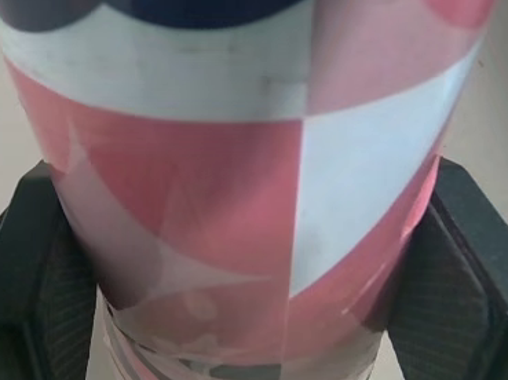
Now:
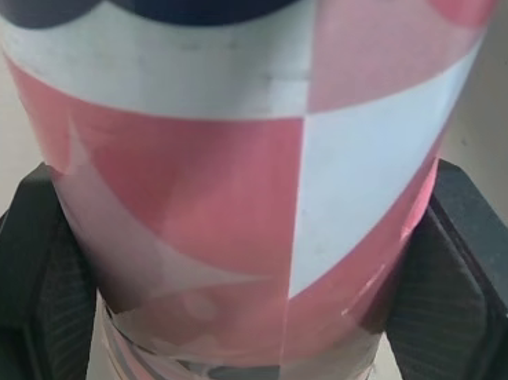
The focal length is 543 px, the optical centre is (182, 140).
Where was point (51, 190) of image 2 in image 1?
on the gripper
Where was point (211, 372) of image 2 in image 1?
on the gripper
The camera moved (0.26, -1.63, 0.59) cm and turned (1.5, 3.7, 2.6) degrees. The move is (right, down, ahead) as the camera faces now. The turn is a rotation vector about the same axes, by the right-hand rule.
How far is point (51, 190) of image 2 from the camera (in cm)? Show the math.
In image 1: it moves with the camera, so can't triangulate
Depth by eye ≈ 7.2 cm
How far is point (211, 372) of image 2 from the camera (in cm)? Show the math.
In image 1: it moves with the camera, so can't triangulate
Depth by eye ≈ 7.0 cm
